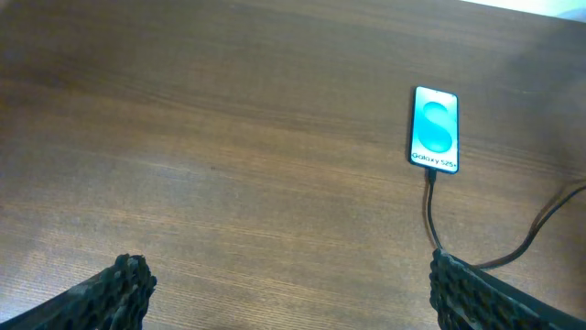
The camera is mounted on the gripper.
Query: Which way is the phone from the gripper, left or right?
(A) right
(B) left
Result: (A) right
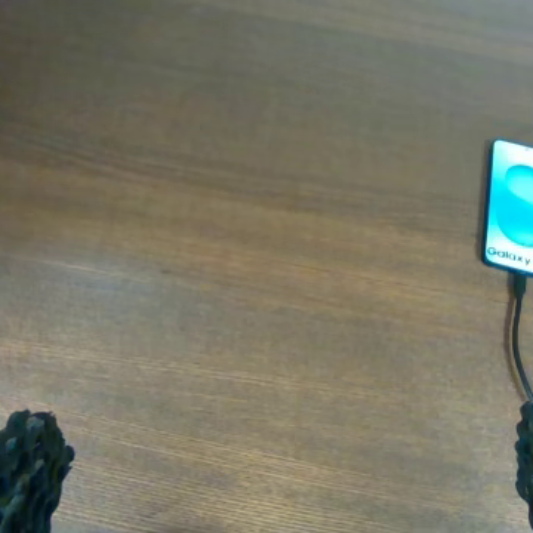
Query: Which way is the phone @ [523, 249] from the gripper, left or right?
(A) left
(B) right
Result: (B) right
